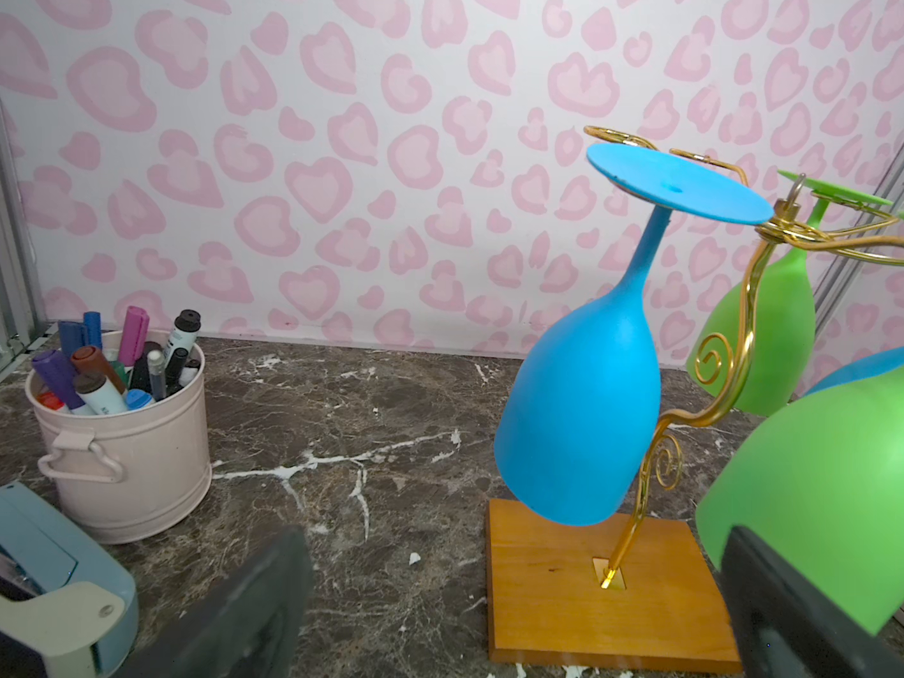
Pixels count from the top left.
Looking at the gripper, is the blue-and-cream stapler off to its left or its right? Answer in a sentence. Relative to the gripper, the blue-and-cream stapler is on the left.
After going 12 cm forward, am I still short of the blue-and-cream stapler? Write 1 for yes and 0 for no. 0
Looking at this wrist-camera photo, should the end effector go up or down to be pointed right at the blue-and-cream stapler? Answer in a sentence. To face the blue-and-cream stapler head-on, the arm should shift in its camera frame down.
